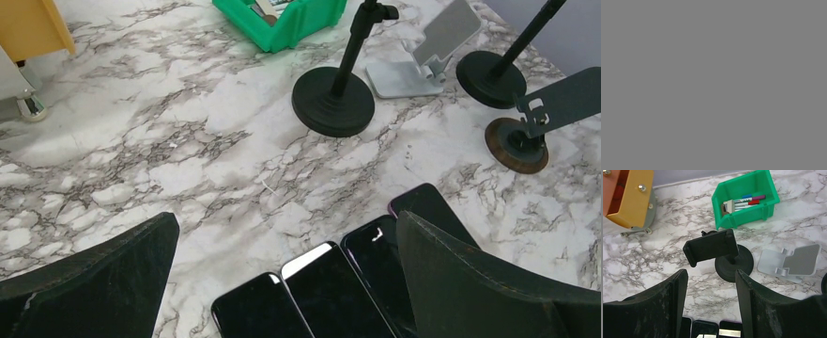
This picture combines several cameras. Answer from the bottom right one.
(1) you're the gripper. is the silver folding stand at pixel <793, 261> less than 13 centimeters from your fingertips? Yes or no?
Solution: No.
